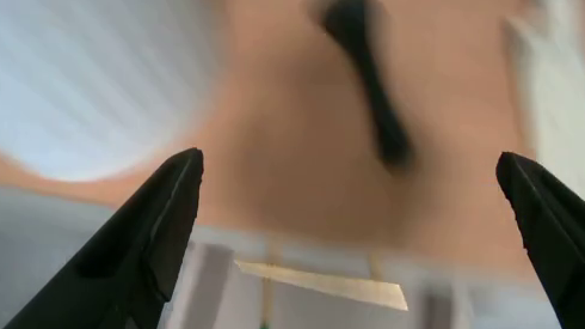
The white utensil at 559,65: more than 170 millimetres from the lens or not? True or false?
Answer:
true
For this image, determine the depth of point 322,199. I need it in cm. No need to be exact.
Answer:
I'd estimate 24 centimetres.
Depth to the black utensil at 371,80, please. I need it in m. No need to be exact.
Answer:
0.25 metres.
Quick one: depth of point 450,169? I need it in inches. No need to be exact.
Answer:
It's about 9 inches away.
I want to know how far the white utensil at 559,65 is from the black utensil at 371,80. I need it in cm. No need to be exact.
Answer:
I'd say 14 centimetres.
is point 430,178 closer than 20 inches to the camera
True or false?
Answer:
true
